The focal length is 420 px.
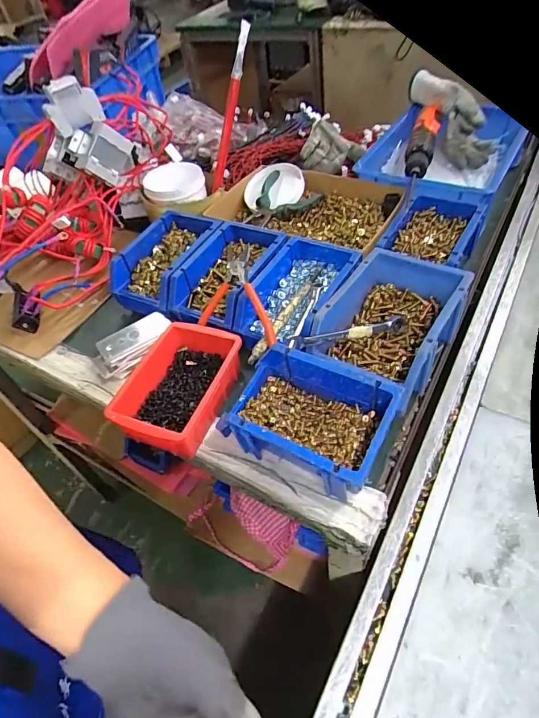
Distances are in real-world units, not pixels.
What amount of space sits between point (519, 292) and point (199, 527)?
651mm

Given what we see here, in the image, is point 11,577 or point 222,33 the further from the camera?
point 222,33

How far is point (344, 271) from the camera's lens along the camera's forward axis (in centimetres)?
50.3

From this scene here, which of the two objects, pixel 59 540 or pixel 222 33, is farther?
pixel 222 33

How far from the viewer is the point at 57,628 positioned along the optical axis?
262 millimetres

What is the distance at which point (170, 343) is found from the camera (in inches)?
20.10

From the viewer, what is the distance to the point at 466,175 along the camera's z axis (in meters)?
0.677

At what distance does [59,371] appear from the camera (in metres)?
0.539

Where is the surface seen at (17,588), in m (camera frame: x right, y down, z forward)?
(-0.158, 0.143, 0.260)

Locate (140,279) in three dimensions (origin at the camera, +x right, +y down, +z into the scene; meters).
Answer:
(-0.184, -0.114, 0.593)

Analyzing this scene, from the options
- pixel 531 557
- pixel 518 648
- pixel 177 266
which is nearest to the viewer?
pixel 518 648

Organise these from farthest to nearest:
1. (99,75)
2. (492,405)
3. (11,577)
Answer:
(99,75)
(492,405)
(11,577)

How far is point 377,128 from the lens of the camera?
84.1 cm

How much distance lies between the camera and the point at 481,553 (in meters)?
0.379

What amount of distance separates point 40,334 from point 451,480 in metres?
0.557

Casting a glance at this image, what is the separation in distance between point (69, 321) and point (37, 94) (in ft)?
2.024

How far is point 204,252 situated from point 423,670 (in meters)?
0.508

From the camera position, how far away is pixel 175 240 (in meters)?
0.621

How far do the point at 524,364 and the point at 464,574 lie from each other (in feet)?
0.842

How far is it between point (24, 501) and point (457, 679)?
351 millimetres

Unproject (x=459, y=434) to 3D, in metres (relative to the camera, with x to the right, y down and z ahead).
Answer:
(0.209, 0.084, 0.459)

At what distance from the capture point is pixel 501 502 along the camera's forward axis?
40.1cm

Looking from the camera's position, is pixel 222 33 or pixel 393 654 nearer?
pixel 393 654
